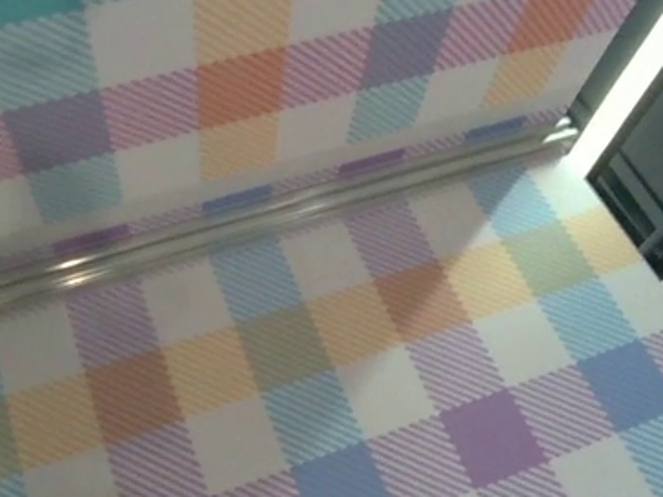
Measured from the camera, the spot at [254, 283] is 33.3 inches away.
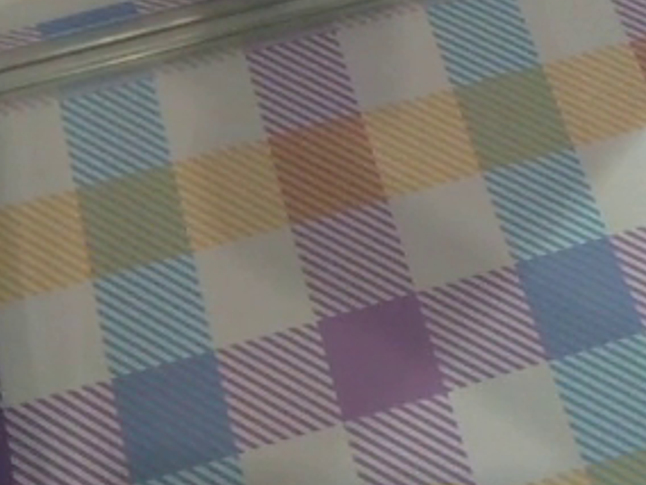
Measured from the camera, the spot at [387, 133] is 31.8 inches away.
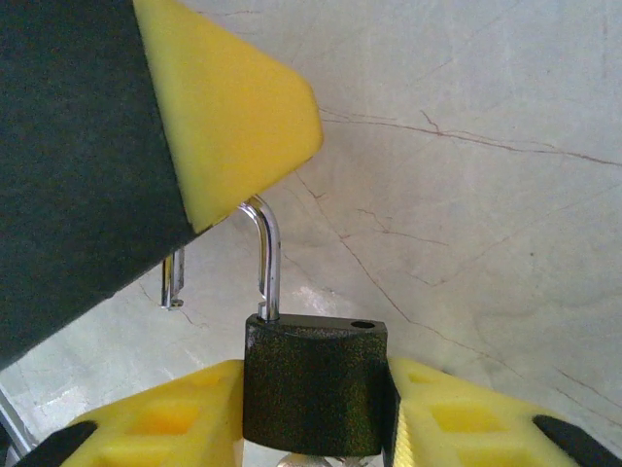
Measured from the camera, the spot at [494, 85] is 3.5 inches away.
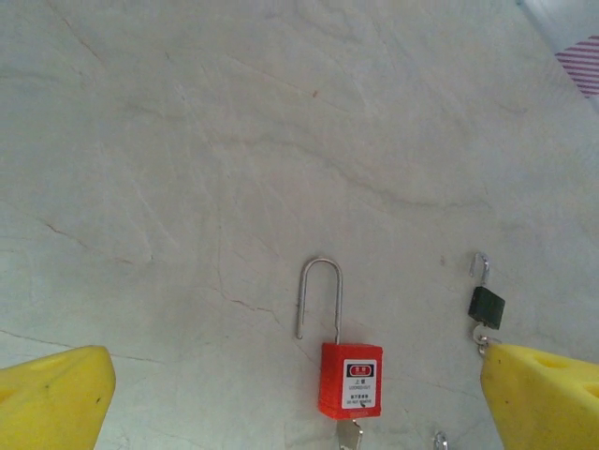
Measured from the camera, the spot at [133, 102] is 8.5 inches away.
